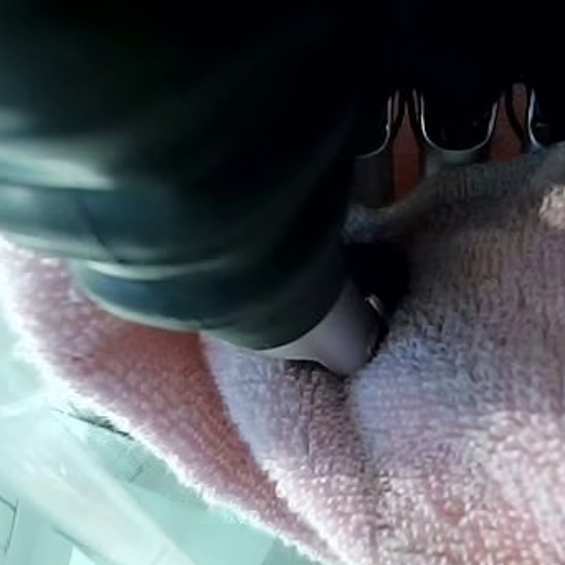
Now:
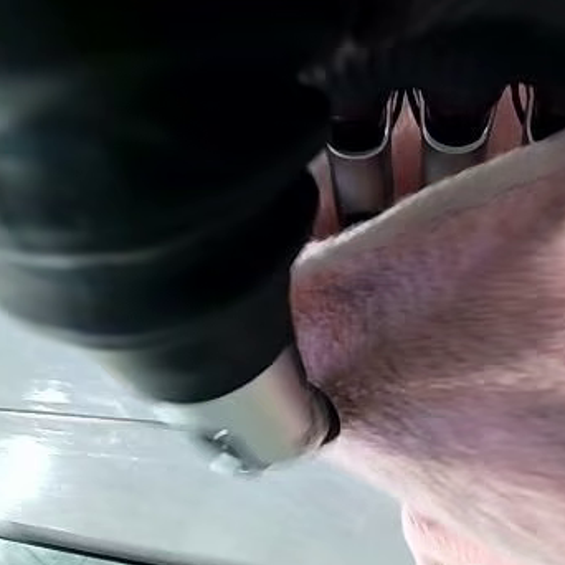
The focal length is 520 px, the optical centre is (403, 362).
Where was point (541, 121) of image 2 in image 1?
moved
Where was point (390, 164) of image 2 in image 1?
on the gripper
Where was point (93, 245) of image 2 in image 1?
on the gripper
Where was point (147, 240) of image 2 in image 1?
on the gripper
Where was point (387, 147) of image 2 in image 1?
on the gripper
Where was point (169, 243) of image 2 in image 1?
on the gripper
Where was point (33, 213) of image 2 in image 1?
on the gripper
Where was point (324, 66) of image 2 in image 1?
on the gripper
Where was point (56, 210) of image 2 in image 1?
on the gripper
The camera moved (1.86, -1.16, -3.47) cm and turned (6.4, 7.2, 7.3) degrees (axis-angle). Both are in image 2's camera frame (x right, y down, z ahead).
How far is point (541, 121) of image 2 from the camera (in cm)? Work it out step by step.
In image 1: it moved, so can't triangulate
Depth ≈ 9.6 cm
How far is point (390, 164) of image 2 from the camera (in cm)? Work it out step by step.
In image 1: it moves with the camera, so can't triangulate
Depth ≈ 12.6 cm
